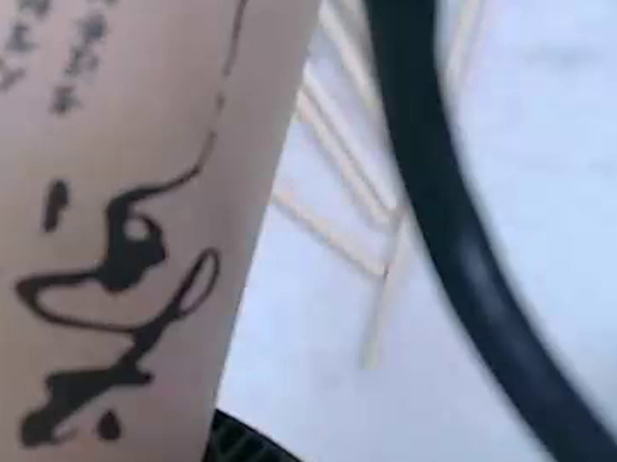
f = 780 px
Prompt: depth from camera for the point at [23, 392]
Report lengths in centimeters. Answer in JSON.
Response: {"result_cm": 10.8}

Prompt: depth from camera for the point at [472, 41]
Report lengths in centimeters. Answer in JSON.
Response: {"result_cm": 23.5}

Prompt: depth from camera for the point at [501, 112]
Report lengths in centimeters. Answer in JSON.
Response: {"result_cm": 23.9}

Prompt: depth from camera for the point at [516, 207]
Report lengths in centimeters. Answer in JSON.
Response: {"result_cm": 24.7}

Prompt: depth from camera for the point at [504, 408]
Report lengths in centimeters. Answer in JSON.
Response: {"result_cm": 26.5}

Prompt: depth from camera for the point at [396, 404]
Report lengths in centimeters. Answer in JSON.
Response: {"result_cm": 27.0}

